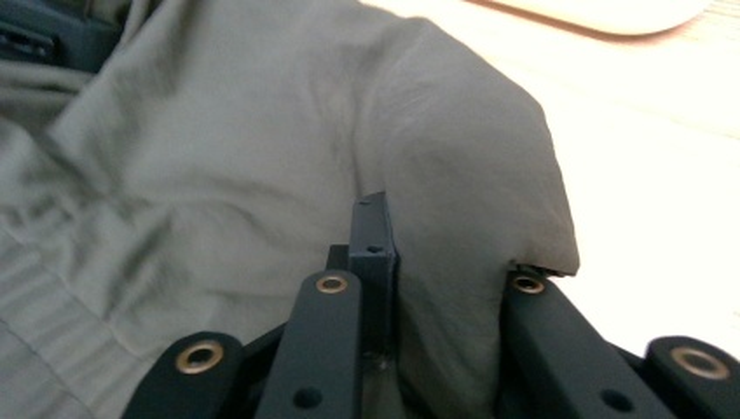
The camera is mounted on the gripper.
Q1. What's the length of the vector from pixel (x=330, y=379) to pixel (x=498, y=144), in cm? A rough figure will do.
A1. 5

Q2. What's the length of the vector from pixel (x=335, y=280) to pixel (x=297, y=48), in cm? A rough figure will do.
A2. 10

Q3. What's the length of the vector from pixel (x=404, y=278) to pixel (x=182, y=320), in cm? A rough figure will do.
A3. 8

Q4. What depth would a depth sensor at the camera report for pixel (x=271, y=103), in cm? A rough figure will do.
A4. 14

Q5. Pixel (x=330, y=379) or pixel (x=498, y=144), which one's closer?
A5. pixel (x=330, y=379)

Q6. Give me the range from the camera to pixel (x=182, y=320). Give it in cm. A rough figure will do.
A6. 12

